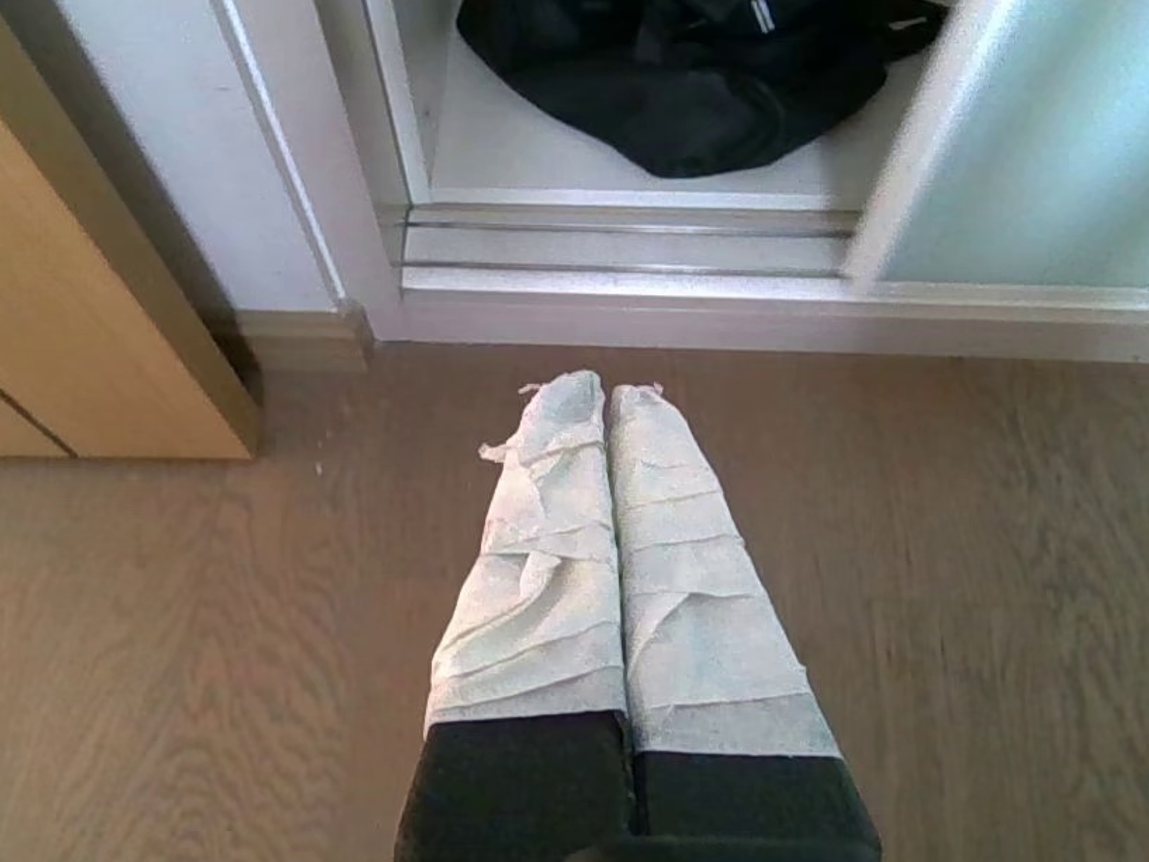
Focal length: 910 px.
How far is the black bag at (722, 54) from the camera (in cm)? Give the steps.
Physical size ≈ 39.1 cm
Opposite edges: (477, 54), (910, 54)
Size in the image = 910 − 477 = 433 px
Distance = focal length × physical size / size in the image = 910 × 39.1 / 433 = 82.2 cm
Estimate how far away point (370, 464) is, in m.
0.79
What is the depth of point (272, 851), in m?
0.67
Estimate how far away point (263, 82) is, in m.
0.54
